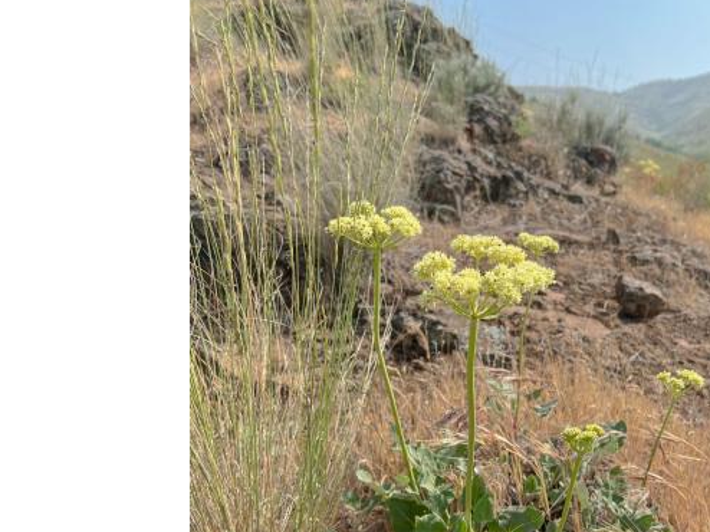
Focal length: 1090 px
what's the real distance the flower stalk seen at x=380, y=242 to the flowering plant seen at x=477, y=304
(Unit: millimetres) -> Around 139 millimetres.
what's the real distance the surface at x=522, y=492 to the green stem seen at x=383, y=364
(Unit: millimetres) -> Around 349 millimetres.
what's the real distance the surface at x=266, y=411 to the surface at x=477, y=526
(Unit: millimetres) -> Around 312 millimetres.
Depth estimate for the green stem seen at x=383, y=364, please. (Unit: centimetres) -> 122.1 centimetres, roughly.
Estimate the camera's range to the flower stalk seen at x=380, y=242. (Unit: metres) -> That's 1.227 metres.
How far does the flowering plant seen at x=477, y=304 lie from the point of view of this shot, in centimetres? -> Maybe 118.4 centimetres.
